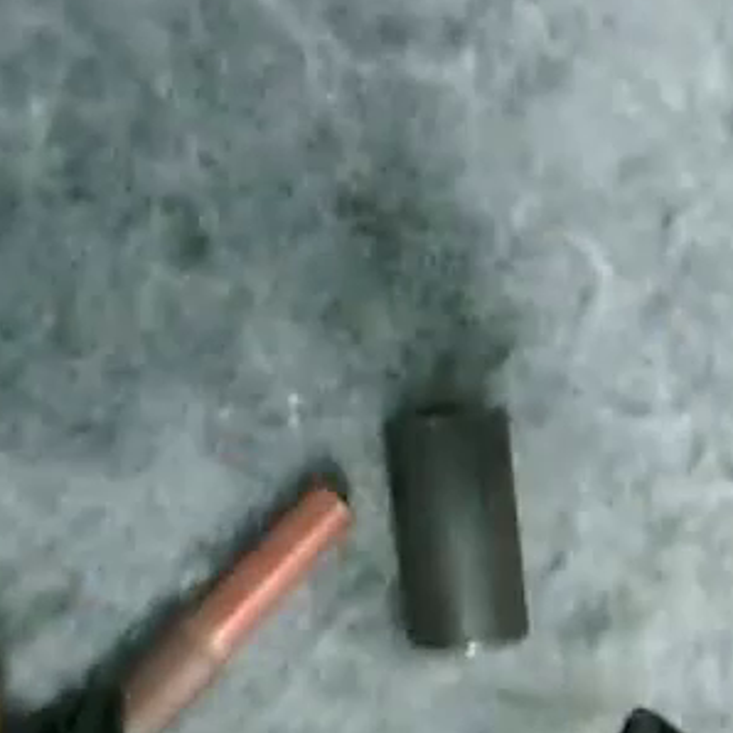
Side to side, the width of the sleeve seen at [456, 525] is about 0.018m.
